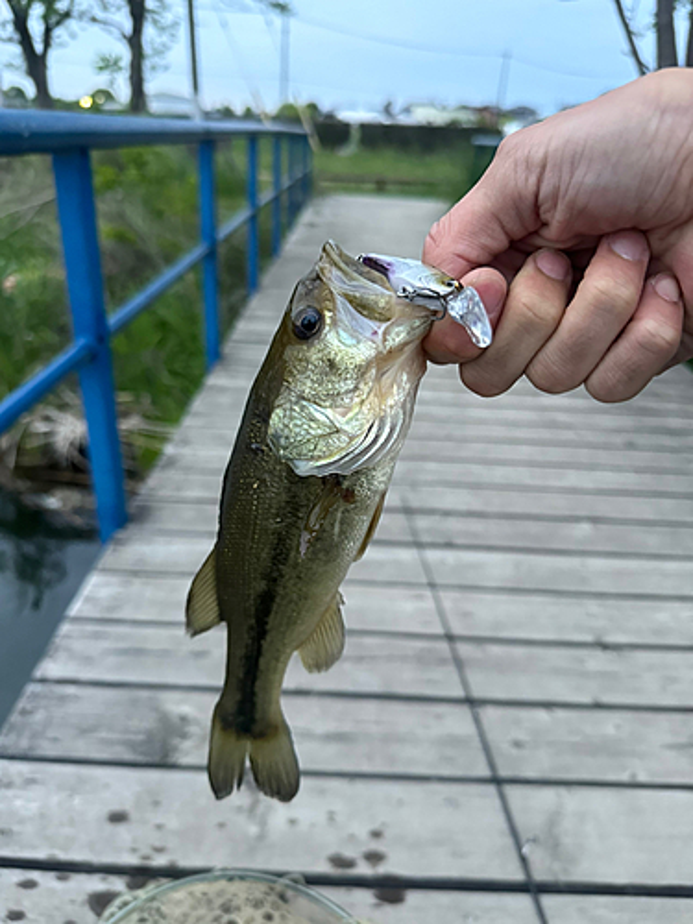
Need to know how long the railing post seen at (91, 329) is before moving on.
0.95 metres.

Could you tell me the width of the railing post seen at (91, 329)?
0.07 metres.

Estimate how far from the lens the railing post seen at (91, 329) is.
2.51 metres.

